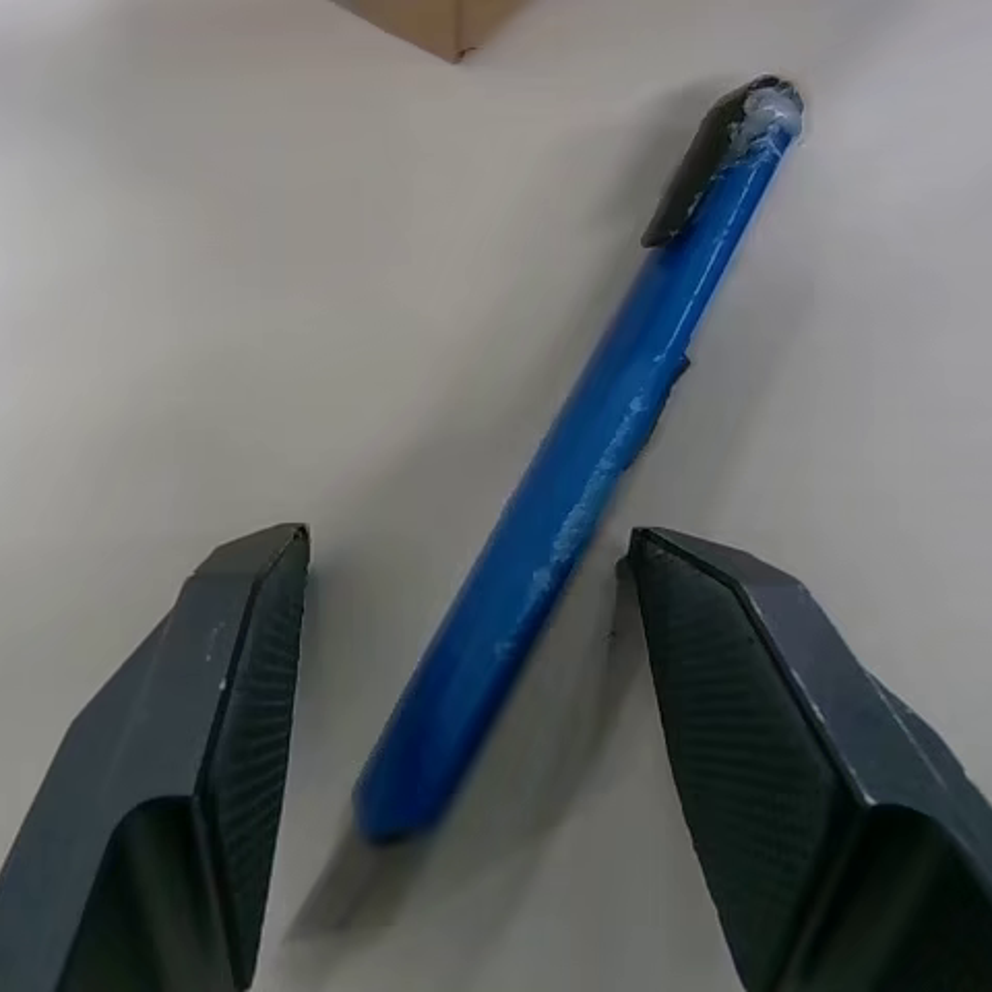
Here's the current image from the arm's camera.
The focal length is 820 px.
Side to side, the width of the blue cutter is about one centimetre.
